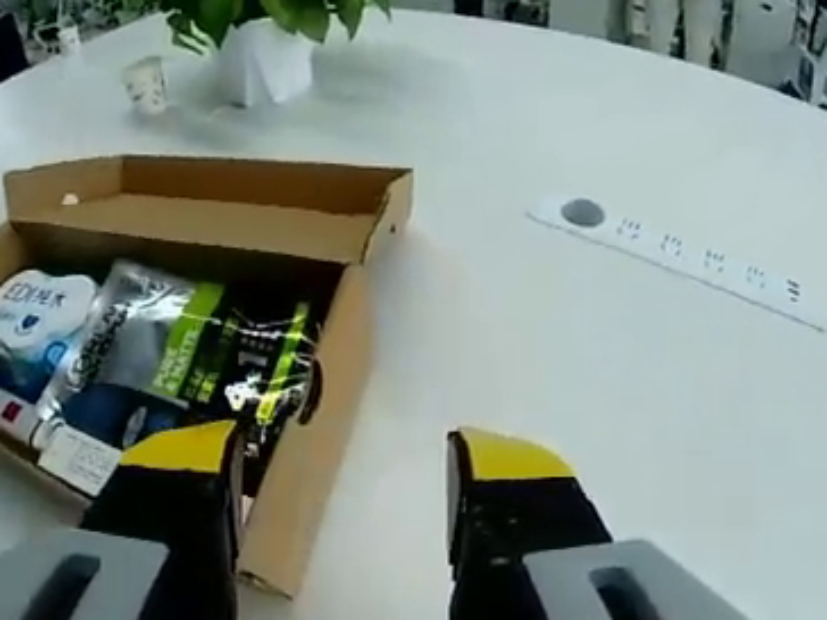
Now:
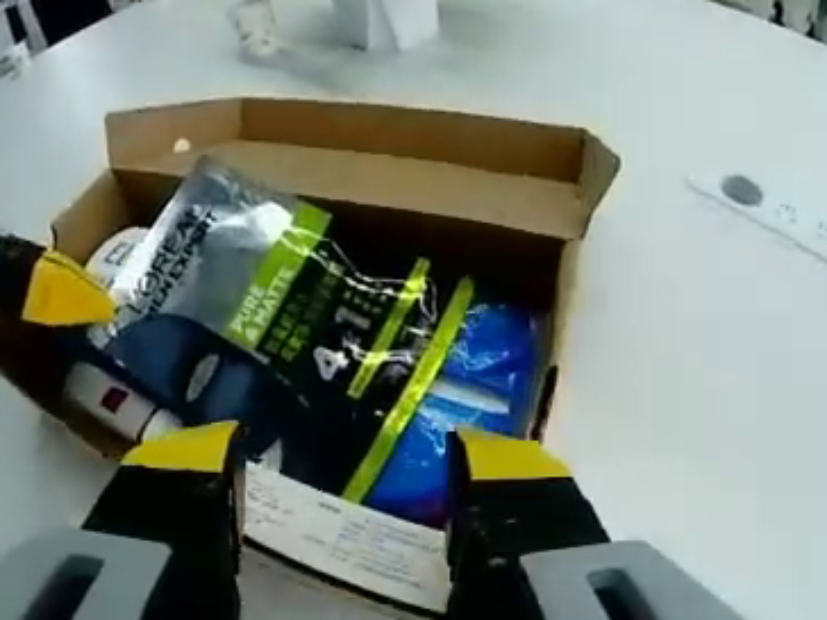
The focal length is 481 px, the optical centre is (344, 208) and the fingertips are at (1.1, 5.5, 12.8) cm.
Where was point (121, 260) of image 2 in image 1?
[16, 296]
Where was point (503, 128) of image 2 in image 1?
[331, 172]
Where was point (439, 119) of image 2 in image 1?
[281, 168]
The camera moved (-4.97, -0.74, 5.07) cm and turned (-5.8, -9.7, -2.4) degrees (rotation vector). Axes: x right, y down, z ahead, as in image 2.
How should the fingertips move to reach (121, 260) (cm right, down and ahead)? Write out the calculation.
In image 1: (16, 296)
Lens distortion: too large to triangulate
Estimated depth ≈ 26.6 cm
Right of the camera ≈ -13.4 cm
Down from the camera ≈ 3.1 cm
From the fingertips = (right, down, depth) - fingertips = (-13.4, 3.1, 26.6) - (1.1, 5.5, 12.8) = (-14.5, -2.4, 13.8) cm
Between the fingers? no
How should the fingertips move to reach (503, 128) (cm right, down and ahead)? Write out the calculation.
In image 1: (331, 172)
Lens distortion: too large to triangulate
Estimated depth ≈ 32.8 cm
Right of the camera ≈ 11.4 cm
Down from the camera ≈ -5.8 cm
From the fingertips = (right, down, depth) - fingertips = (11.4, -5.8, 32.8) - (1.1, 5.5, 12.8) = (10.3, -11.3, 20.0) cm
Between the fingers? no
